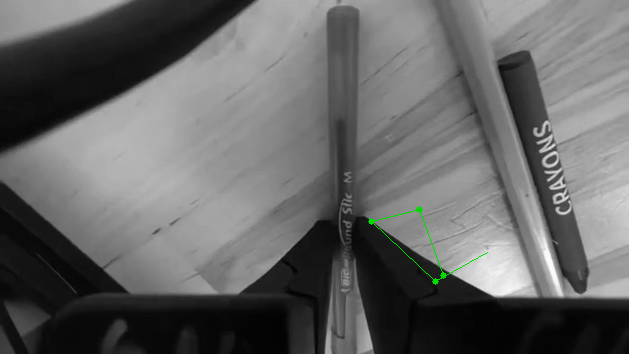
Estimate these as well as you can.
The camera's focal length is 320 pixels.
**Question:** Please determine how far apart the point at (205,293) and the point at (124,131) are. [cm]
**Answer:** 6.4

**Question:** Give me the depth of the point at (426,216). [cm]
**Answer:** 10.0

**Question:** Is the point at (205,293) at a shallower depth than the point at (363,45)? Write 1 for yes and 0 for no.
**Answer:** 0

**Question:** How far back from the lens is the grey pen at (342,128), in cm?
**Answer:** 8.5

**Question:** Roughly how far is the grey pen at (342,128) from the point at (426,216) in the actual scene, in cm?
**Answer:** 4.0

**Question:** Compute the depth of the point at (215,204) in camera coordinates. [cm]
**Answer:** 10.2

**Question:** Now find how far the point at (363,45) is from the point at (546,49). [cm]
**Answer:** 4.6

